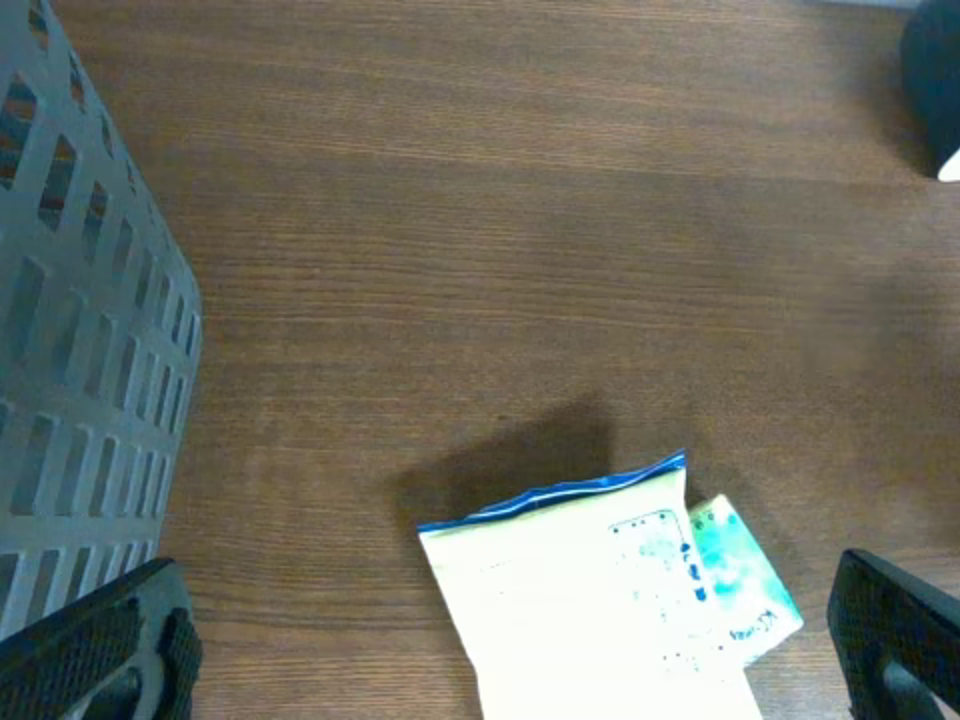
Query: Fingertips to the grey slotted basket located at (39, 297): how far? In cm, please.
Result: approx. 17.3 cm
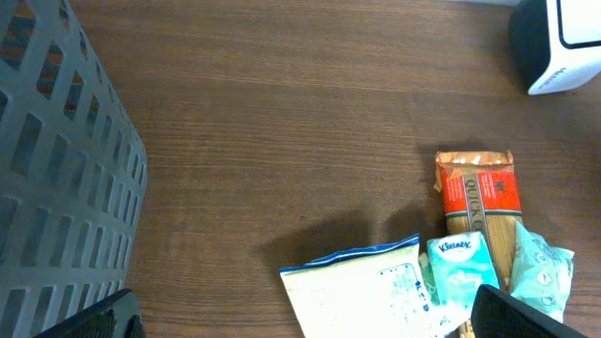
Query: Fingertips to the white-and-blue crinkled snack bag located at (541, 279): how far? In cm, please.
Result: approx. 30.9 cm
